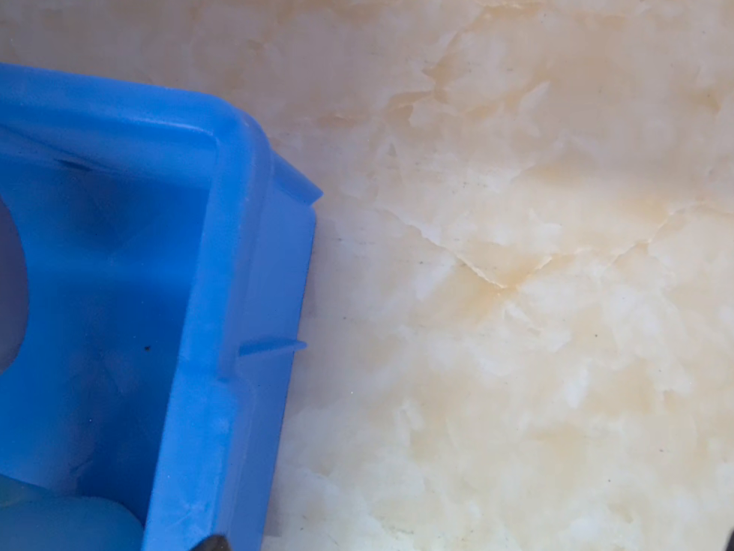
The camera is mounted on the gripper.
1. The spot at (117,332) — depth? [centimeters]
Maybe 27.6 centimeters.
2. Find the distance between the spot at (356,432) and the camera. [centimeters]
Close to 24.6 centimeters.
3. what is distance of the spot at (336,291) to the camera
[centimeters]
The spot at (336,291) sits about 25.2 centimeters away.
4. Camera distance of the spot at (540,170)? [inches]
The camera is 9.1 inches from the spot at (540,170).
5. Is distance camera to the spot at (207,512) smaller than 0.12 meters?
no
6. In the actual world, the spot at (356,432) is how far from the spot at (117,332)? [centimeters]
Estimated: 12.4 centimeters.
